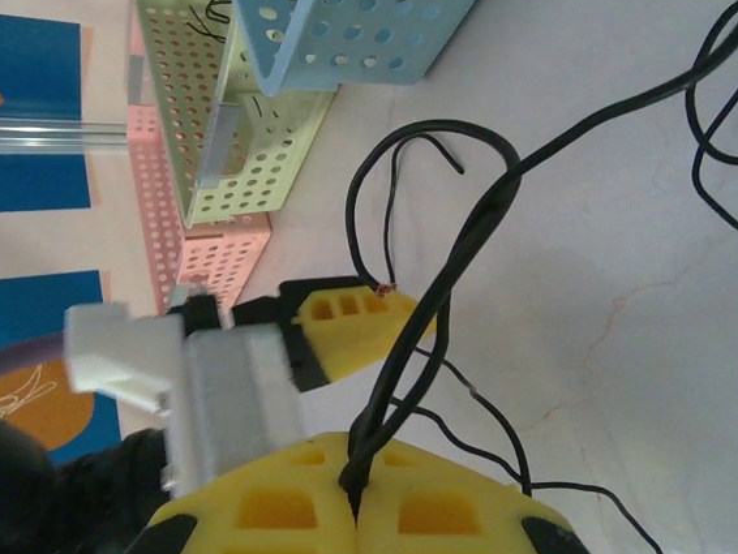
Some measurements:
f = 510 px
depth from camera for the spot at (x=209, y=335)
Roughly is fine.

130 millimeters.

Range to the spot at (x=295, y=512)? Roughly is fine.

72 millimeters.

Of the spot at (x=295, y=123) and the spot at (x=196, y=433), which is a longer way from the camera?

The spot at (x=295, y=123).

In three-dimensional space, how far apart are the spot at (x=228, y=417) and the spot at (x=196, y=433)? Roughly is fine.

8 millimeters.

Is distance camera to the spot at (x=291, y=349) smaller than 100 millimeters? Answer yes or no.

No.

